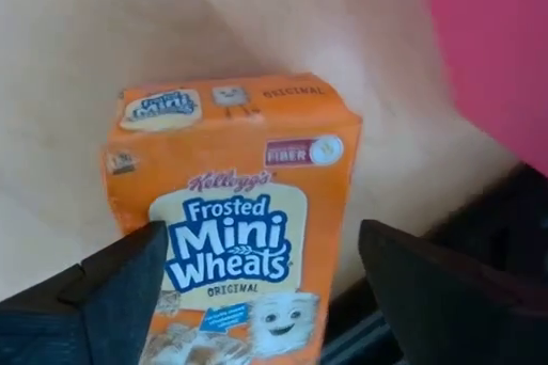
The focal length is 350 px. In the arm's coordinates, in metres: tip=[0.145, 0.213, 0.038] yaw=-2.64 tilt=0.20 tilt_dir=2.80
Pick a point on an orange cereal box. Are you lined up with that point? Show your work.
Orange cereal box: pixel (230, 151)
Spot straight below the gripper: (261, 233)
Gap right in the image ≈ -0.011 m
Gap up in the image ≈ 0.032 m
Image right, in the arm's axes = (cos(yaw), sin(yaw)) = (cos(-2.64), sin(-2.64)) = (-0.877, -0.481)
Image up, in the arm's axes = (-sin(yaw), cos(yaw)) = (0.481, -0.877)
Move = gap right × image right + gap up × image up = -0.011 × (-0.877, -0.481) + 0.032 × (0.481, -0.877) = (0.025, -0.023) m
Goal = tip + move = (0.145, 0.213) + (0.025, -0.023) = (0.170, 0.190) m
Length of the move = √(0.025² + (-0.023)²) = 0.034 m
Lined up (within 0.02 m)? 0.034 ≥ 0.02, so no
